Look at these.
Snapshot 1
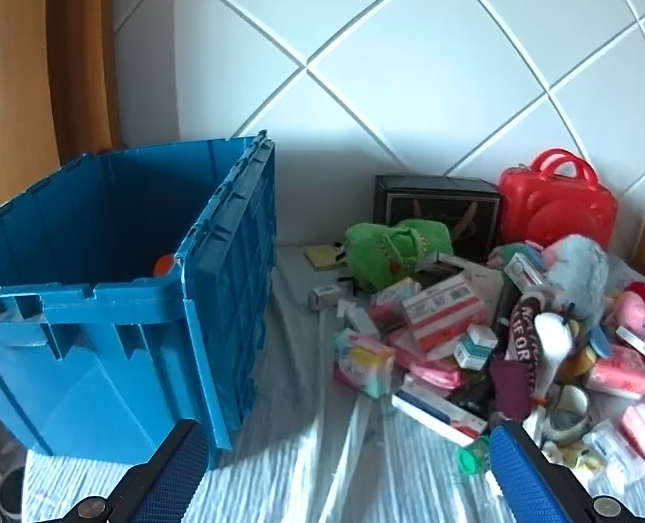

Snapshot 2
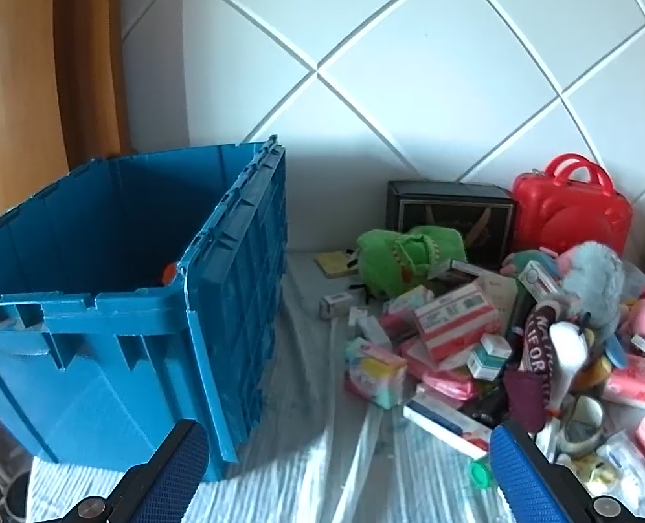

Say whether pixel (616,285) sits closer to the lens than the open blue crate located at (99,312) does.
no
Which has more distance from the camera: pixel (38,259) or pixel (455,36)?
pixel (455,36)
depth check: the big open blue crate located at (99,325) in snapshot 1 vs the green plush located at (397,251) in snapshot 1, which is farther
the green plush
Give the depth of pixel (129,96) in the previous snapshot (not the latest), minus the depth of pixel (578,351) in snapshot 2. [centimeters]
39.1 cm
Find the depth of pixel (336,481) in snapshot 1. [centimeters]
about 41.6 cm
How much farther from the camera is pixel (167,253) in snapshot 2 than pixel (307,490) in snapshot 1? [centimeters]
44.5 cm
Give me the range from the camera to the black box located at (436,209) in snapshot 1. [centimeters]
about 85.4 cm
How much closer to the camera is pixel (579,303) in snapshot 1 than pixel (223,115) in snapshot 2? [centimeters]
34.7 cm
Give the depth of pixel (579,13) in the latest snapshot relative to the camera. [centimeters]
about 70.9 cm
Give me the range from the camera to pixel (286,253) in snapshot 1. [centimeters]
about 95.9 cm
